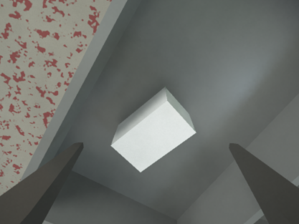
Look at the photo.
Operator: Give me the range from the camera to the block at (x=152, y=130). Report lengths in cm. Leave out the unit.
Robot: 14.6
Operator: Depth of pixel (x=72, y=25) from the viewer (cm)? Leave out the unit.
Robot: 15.1
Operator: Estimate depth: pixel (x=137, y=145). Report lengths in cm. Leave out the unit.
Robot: 15.1
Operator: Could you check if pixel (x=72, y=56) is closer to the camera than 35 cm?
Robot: yes
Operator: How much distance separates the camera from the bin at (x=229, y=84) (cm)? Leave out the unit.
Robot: 16.4
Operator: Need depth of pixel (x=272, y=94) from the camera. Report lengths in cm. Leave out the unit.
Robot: 16.6
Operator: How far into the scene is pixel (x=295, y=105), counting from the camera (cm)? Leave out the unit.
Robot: 16.1
